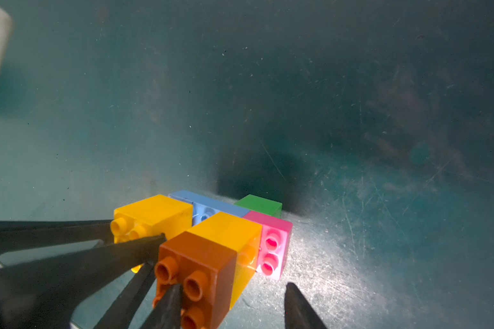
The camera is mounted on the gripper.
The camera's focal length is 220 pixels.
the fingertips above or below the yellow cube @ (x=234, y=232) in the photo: below
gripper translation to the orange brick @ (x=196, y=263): 13 millimetres left, 20 millimetres up, 0 millimetres back
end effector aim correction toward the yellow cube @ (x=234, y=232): 3 millimetres right, 13 millimetres up
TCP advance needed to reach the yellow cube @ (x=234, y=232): 26 millimetres
